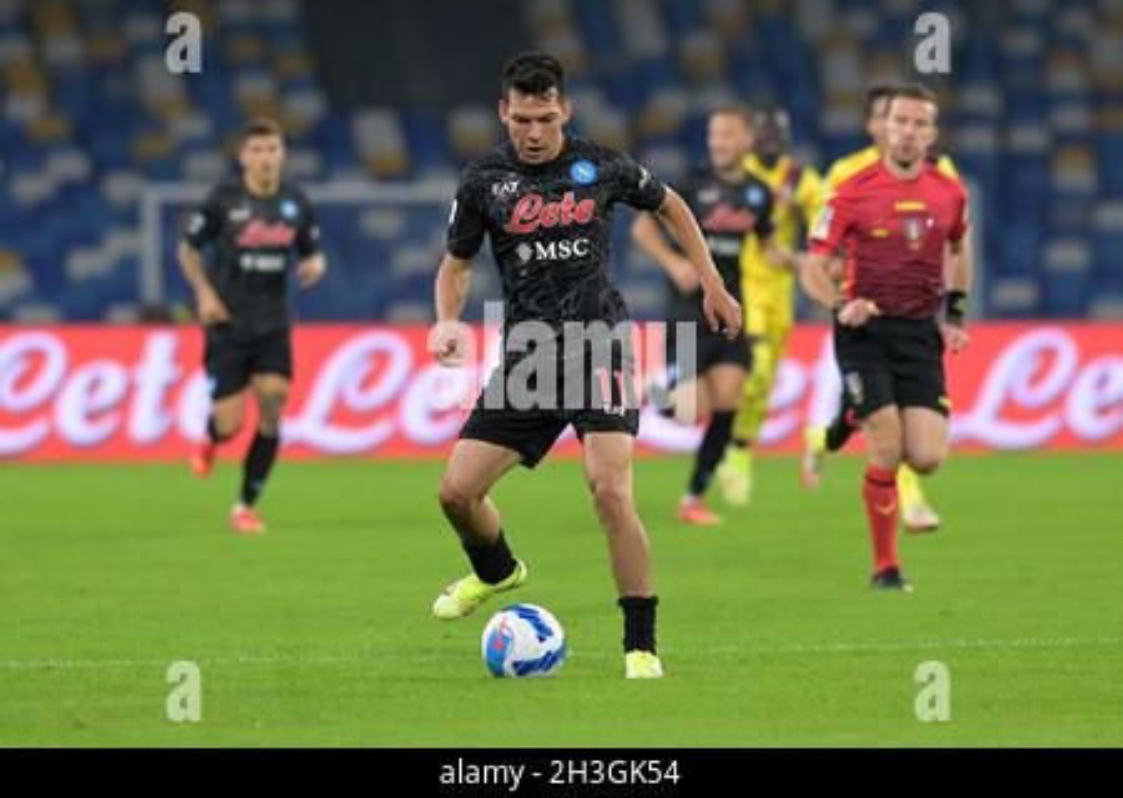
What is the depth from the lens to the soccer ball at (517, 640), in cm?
921.9
